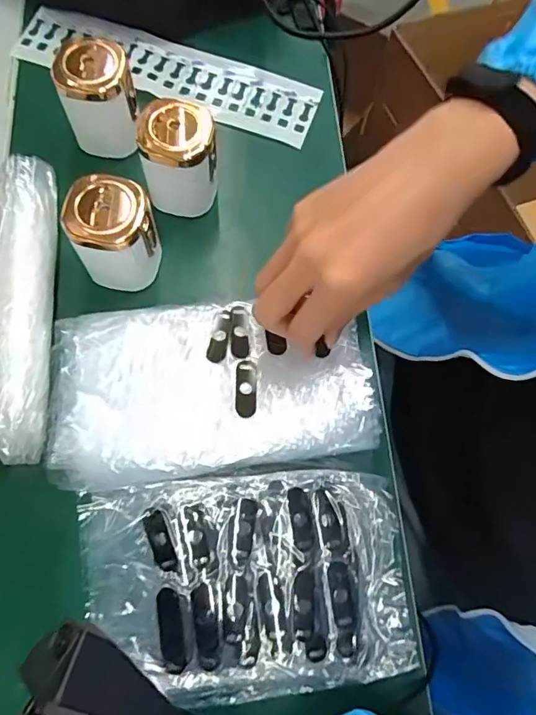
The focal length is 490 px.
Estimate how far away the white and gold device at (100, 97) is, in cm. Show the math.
Endpoints: (82, 36), (112, 159)
Real size ≈ 10.3 cm
Apparent size = √((112 - 82)² + (159 - 36)²) = 127 px
Depth = focal length · real size / apparent size = 490 · 10.3 / 127 = 39.7 cm
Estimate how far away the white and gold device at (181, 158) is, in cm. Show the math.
Endpoints: (174, 99), (181, 217)
Real size ≈ 9.3 cm
Apparent size = √((181 - 174)² + (217 - 99)²) = 118 px
Depth = focal length · real size / apparent size = 490 · 9.3 / 118 = 38.6 cm
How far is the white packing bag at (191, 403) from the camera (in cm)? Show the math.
Endpoints: (48, 405), (373, 376)
Real size ≈ 23.1 cm
Apparent size = √((373 - 48)² + (405 - 376)²) = 326 px
Depth = focal length · real size / apparent size = 490 · 23.1 / 326 = 34.7 cm
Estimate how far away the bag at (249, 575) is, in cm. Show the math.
Endpoints: (85, 588), (407, 588)
Real size ≈ 20.9 cm
Apparent size = 407 - 85 = 322 px
Depth = focal length · real size / apparent size = 490 · 20.9 / 322 = 31.8 cm
